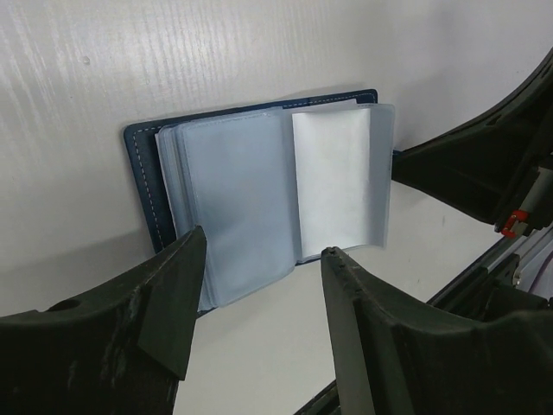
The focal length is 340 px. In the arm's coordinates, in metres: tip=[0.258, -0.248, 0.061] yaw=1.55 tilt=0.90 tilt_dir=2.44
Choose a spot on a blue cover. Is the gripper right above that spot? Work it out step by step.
Blue cover: pixel (139, 134)
Going straight down, the gripper lands at: (229, 238)
Error right in the picture ~ -0.037 m
Error up in the picture ~ 0.052 m
Picture right, in the arm's axes = (cos(yaw), sin(yaw)) = (cos(1.55), sin(1.55)) = (0.021, 1.000)
Picture up, in the arm's axes = (-sin(yaw), cos(yaw)) = (-1.000, 0.021)
Move = error right * picture right + error up * picture up = -0.037 * (0.021, 1.000) + 0.052 * (-1.000, 0.021) = (-0.053, -0.036) m
New position = tip + move = (0.258, -0.248) + (-0.053, -0.036) = (0.205, -0.284) m
Length of the move = sqrt((-0.053)**2 + (-0.036)**2) = 0.064 m
Lined up (within 0.02 m)? 0.064 >= 0.02, so no
